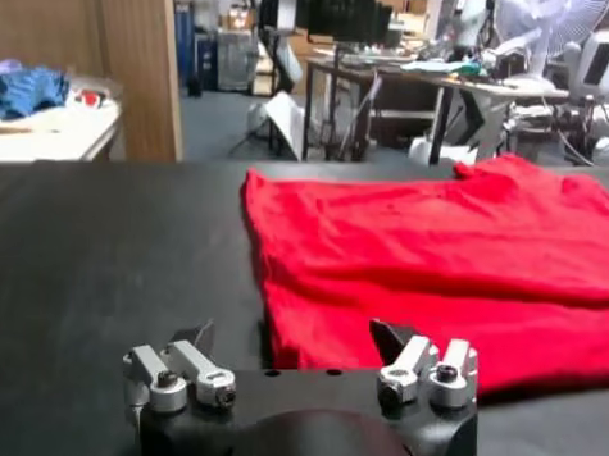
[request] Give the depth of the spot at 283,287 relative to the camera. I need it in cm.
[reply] Roughly 30.9 cm
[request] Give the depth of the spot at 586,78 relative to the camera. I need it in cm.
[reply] Roughly 183.7 cm
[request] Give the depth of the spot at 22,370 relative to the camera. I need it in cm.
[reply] Roughly 21.9 cm
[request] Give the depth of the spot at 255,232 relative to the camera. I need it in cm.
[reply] Roughly 39.3 cm
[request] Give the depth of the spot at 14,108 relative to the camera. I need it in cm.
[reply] Roughly 65.9 cm
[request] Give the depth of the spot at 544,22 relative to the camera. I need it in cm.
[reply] Roughly 150.3 cm
